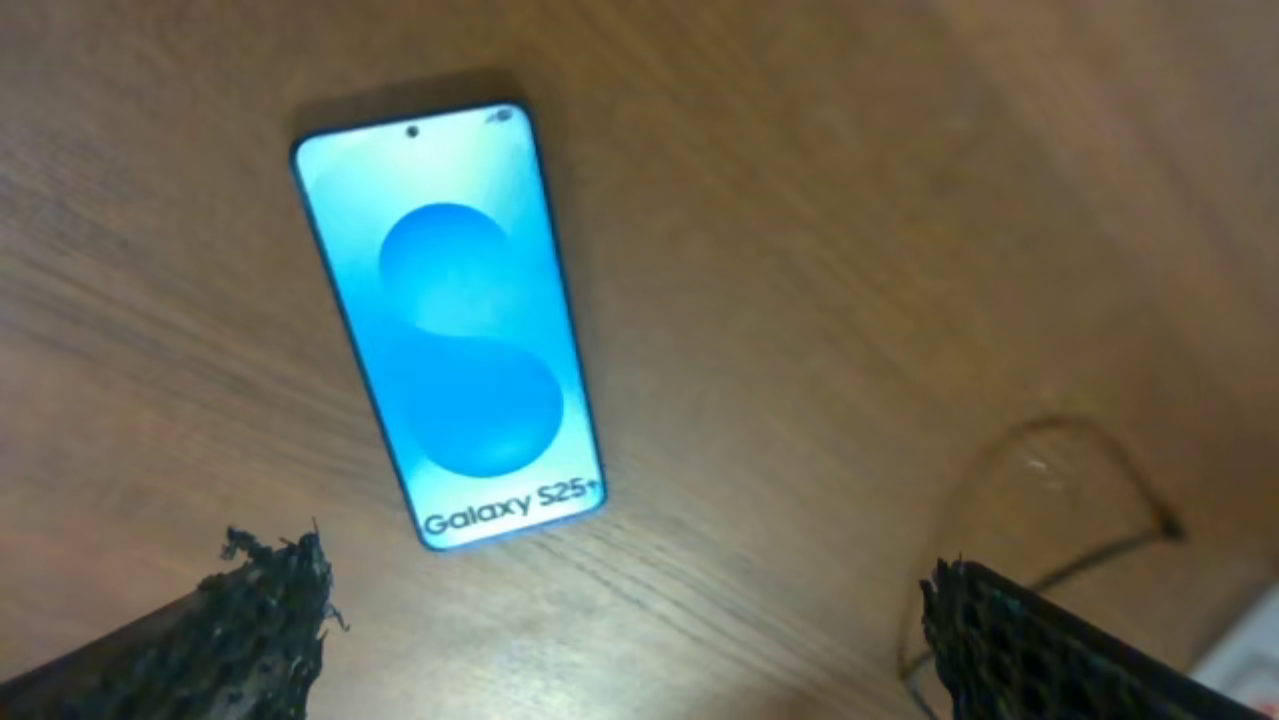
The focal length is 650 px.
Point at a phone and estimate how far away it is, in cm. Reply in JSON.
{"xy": [424, 193], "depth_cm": 21.0}
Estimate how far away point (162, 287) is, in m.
0.207
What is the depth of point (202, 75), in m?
0.191
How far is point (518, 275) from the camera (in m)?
0.226
